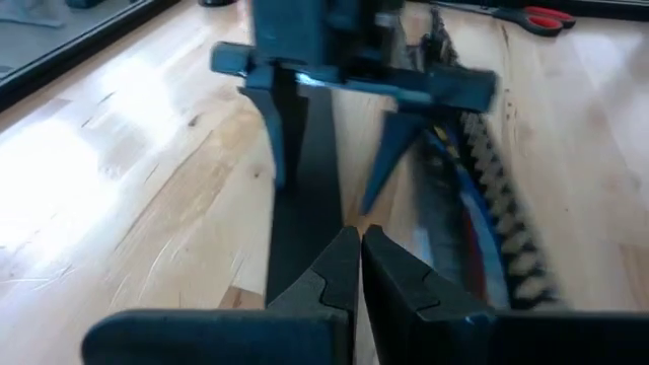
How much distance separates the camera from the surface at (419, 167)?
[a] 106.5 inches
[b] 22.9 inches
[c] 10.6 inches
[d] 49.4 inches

c

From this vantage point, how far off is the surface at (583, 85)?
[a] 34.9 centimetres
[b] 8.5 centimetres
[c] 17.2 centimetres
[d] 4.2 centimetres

a

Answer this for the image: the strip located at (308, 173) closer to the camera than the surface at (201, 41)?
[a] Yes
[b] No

a

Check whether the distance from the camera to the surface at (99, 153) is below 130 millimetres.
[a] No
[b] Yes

a

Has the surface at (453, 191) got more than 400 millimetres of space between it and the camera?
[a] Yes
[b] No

b

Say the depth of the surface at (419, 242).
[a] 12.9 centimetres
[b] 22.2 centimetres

b

